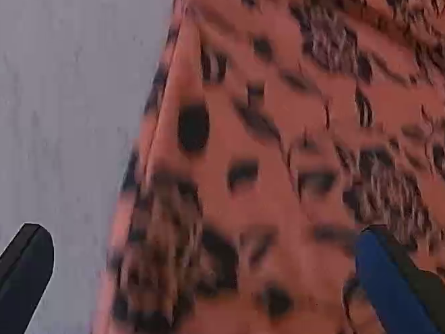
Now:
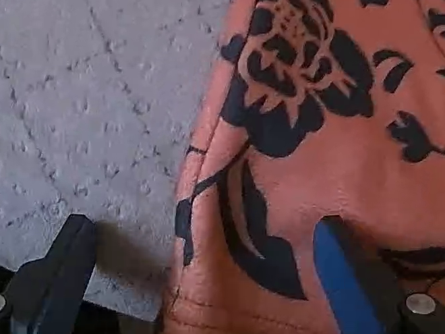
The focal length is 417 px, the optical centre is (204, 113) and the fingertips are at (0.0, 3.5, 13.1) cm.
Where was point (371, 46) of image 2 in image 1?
[238, 228]
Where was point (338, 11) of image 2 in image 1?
[207, 204]
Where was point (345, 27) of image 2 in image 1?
[213, 218]
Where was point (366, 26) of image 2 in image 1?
[234, 210]
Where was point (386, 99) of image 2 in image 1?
[252, 273]
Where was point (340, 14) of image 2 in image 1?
[209, 206]
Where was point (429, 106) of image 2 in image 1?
[294, 267]
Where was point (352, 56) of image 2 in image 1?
[220, 244]
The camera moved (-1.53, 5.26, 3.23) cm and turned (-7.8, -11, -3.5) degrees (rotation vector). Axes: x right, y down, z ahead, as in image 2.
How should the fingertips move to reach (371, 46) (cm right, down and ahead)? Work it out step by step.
Match in image 1: (238, 228)
Lens distortion: large, but it mostly cancels out here
Corrected for the turn = (238, 228) rotated by (7.8, 11, 3.5) degrees = (313, 176)
Parallax in y = 176 - 46 = 130 px
Pixels from centre = 176 - 113 = 63 px
Depth = (focal length * move down - pixels from centre * move ahead) / parallax = (417 * 5.26 - 63 * 3.23) / 130 = (2193.42 - 203.49) / 130 = 1989.93 / 130 = 15.3 cm
Right of the camera ≈ 6.5 cm
Down from the camera ≈ -2.6 cm
From the fingertips = (right, down, depth) - fingertips = (6.5, -2.6, 15.3) - (0.0, 3.5, 13.1) = (6.5, -6.1, 2.2) cm
Between the fingers? no
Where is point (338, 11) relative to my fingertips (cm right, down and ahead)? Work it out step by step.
Match in image 1: (207, 204)
Lens distortion: large, but it mostly cancels out here
Corrected for the turn = (207, 204) rotated by (7.8, 11, 3.5) degrees = (283, 149)
Parallax in y = 149 - 11 = 138 px
Pixels from centre = 149 - 113 = 36 px
Depth = (focal length * move down - pixels from centre * move ahead) / parallax = (417 * 5.26 - 36 * 3.23) / 138 = (2193.42 - 116.28) / 138 = 2077.14 / 138 = 15.1 cm
Right of the camera ≈ 5.1 cm
Down from the camera ≈ -3.9 cm
From the fingertips = (right, down, depth) - fingertips = (5.1, -3.9, 15.1) - (0.0, 3.5, 13.1) = (5.1, -7.4, 2.0) cm
Between the fingers? no
